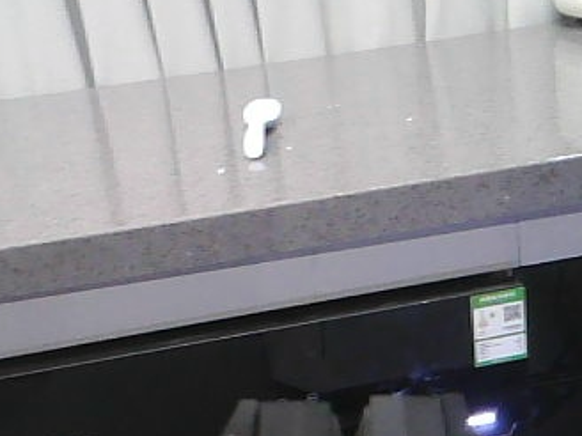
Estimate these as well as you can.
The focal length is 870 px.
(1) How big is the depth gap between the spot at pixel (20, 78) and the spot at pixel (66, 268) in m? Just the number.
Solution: 0.59
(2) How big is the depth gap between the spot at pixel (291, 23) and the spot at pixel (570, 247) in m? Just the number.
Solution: 0.55
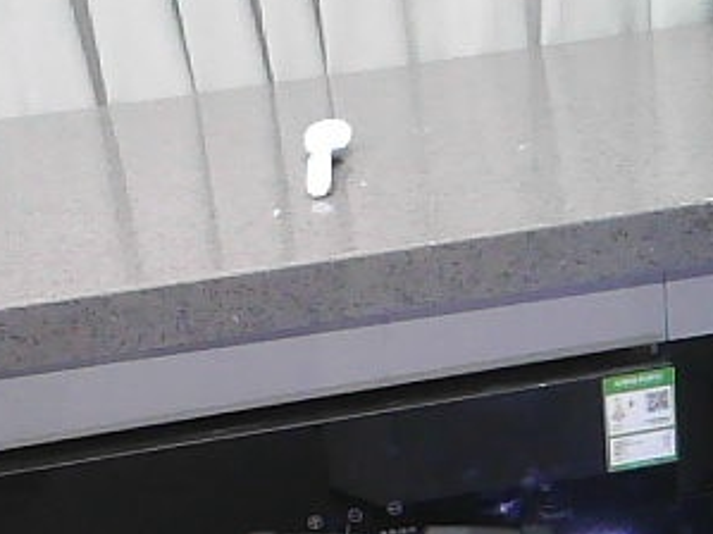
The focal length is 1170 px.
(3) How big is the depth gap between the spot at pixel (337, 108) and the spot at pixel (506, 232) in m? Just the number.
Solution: 0.41
